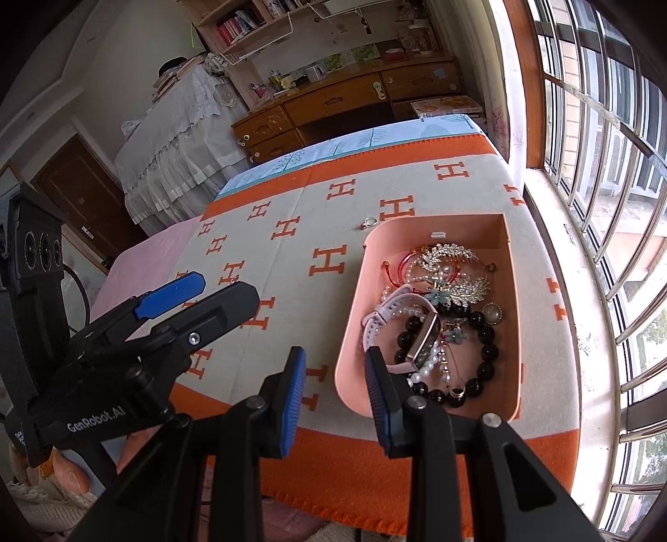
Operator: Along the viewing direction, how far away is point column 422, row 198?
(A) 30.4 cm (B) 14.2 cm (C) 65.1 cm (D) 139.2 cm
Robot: A
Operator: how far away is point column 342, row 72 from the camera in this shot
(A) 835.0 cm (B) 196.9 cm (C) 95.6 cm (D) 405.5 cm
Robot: C
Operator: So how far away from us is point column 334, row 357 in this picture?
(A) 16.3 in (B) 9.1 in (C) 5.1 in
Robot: B
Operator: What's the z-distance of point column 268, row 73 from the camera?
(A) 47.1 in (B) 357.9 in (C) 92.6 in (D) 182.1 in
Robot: A
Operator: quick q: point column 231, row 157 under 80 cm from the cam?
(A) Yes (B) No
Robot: B
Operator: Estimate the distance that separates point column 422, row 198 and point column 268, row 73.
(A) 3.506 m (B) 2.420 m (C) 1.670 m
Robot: C
